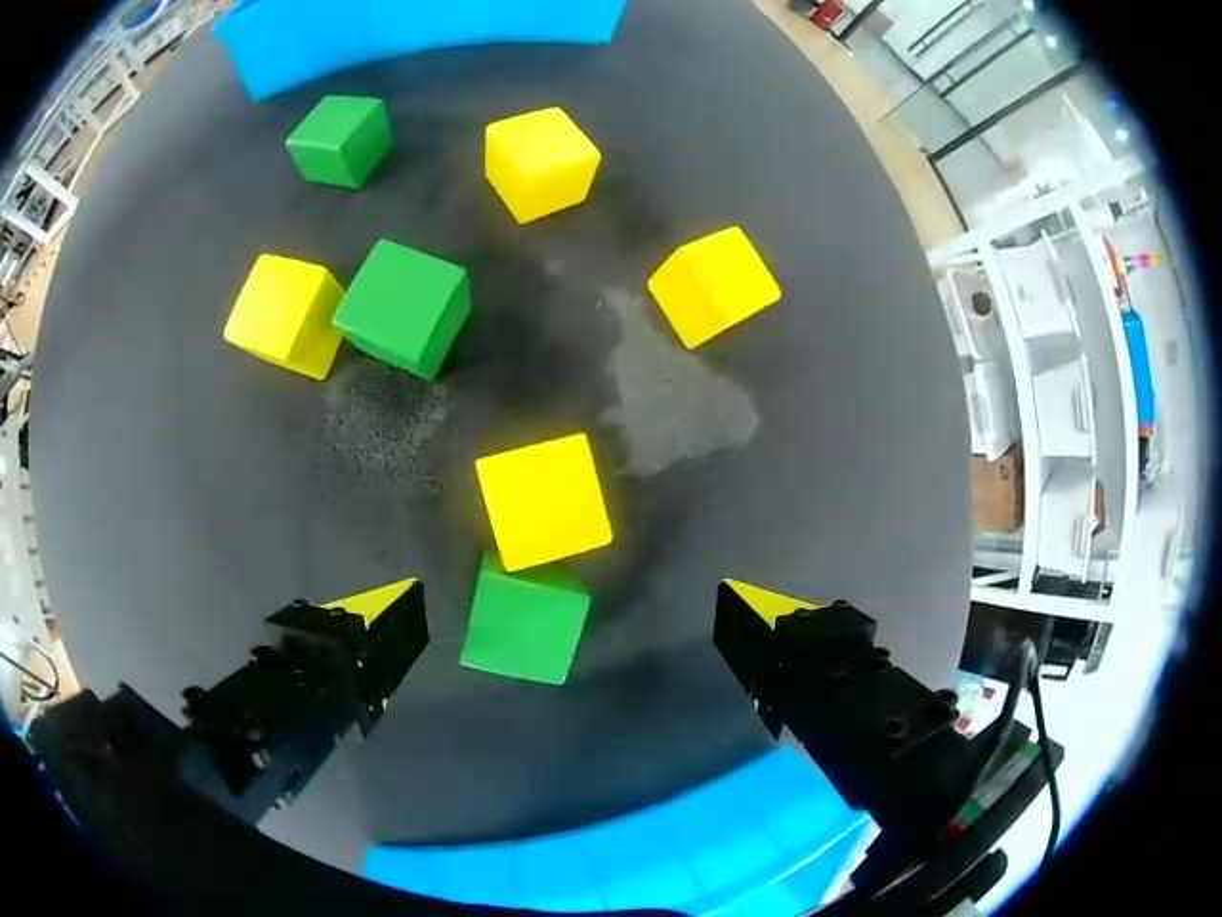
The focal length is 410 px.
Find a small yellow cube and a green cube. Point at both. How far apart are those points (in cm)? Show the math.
Small yellow cube: pixel (541, 488), depth ≈ 9.7 cm
Green cube: pixel (527, 619), depth ≈ 9.4 cm
Offset across the image ≈ 3.4 cm
Depth offset = 9.7 - 9.4 = 0.3 cm
Distance = √(offset across the image² + depth offset²) = √(3.4² + 0.3²) = 3.4 cm
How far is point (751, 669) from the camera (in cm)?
8.0
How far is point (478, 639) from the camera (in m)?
0.092
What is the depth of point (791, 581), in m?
0.142
